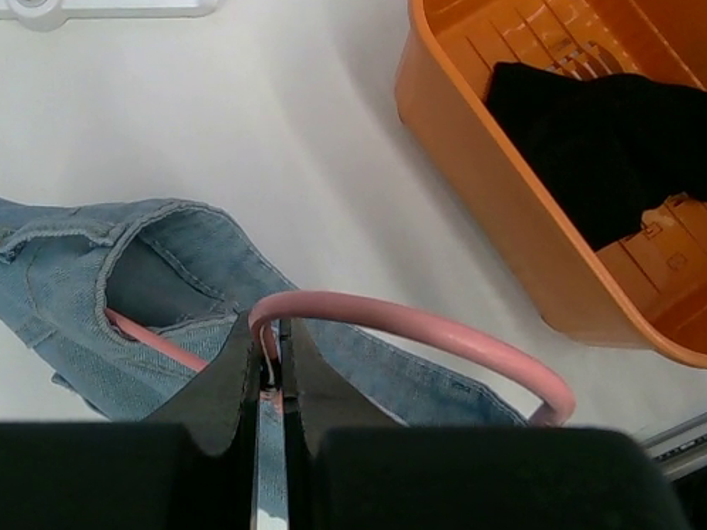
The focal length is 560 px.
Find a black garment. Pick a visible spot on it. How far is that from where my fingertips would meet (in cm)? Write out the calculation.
Where the fingertips would meet: pixel (277, 329), depth ≈ 14.9 cm
Black garment: pixel (615, 144), depth ≈ 48.9 cm
Forward = object depth - fingertip depth = 48.9 - 14.9 = 34.0 cm
Right of the fingertips ≈ 29.7 cm
Down from the fingertips ≈ -12.0 cm
Total distance = √(forward² + right² + down²) = √(34.0² + 29.7² + (-12.0)²) = 46.7 cm
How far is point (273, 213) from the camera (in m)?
0.551
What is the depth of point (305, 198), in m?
0.555
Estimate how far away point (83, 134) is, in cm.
56.0
